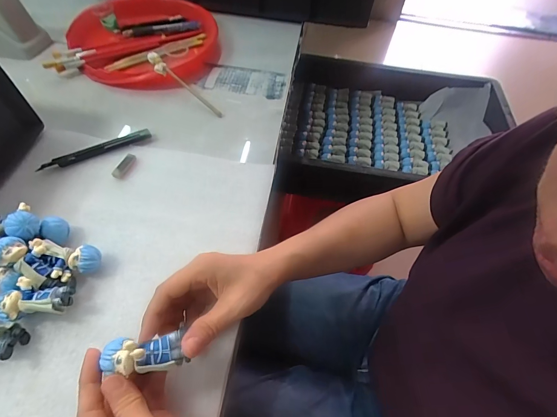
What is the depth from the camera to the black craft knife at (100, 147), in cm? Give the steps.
Opposite edges: (35, 170), (150, 132)
Physical span parallel to the image plane ≈ 15.9 cm
Apparent span = √((150 - 35)² + (170 - 132)²) = 121 px
Focal length ≈ 300 px
Depth = focal length × physical span / apparent span = 300 × 15.9 / 121 = 39.4 cm
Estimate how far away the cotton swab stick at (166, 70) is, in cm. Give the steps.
Opposite edges: (148, 52), (218, 117)
Physical span parallel to the image plane ≈ 14.5 cm
Apparent span = √((218 - 148)² + (117 - 52)²) = 96 px
Depth = focal length × physical span / apparent span = 300 × 14.5 / 96 = 45.3 cm
